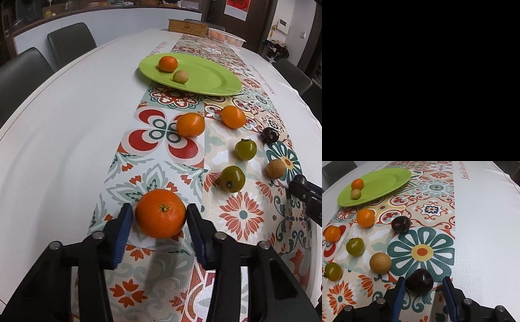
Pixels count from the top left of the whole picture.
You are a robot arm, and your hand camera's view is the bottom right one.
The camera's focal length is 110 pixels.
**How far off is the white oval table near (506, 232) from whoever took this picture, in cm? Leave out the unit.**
16.7

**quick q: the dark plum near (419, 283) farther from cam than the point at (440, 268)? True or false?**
false

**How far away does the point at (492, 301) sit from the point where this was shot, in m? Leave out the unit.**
0.105

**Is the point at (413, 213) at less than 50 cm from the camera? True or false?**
true

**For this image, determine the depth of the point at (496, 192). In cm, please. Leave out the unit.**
25.1

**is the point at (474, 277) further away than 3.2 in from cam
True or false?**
true

